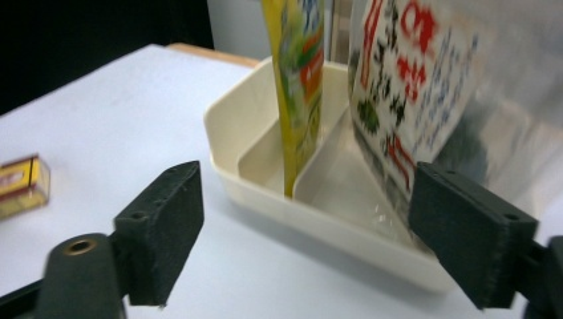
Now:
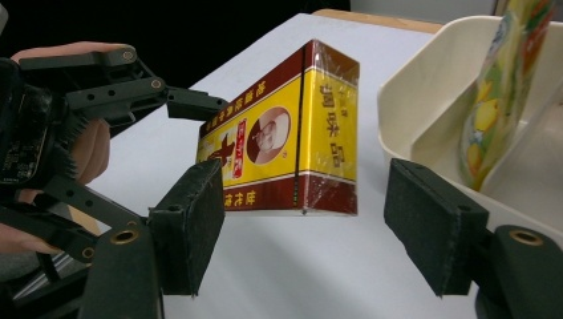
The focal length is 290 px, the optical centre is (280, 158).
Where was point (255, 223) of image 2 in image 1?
hidden
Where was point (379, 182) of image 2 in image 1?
[219, 203]
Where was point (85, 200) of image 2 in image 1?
moved
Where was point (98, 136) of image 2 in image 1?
out of view
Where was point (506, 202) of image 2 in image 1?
[321, 207]
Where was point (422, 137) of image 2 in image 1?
[247, 155]
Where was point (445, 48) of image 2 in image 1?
[267, 81]
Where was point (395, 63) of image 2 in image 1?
hidden
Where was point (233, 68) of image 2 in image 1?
[67, 95]
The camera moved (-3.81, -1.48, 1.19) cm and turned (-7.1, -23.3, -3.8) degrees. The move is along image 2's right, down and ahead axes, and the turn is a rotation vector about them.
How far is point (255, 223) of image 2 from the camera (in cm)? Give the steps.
Same point in image 1: hidden, so can't triangulate
Depth ≈ 28.5 cm
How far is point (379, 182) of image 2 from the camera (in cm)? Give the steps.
Same point in image 1: (219, 203)
Lens distortion: small
With the camera's turn undone = (219, 203) rotated by (7.1, 23.3, 3.8) degrees = (337, 166)
Disparity in x = 337 − 379 = -42 px
Pixels from centre = 337 − 280 = 57 px
Depth = (focal length × move right − pixels from centre × move ahead) ÷ disparity = (290 × (-3.81) − 57 × 1.19) ÷ (-42) = (-1104.9 − 67.83) ÷ (-42) = -1172.73 ÷ (-42) = 27.9 cm
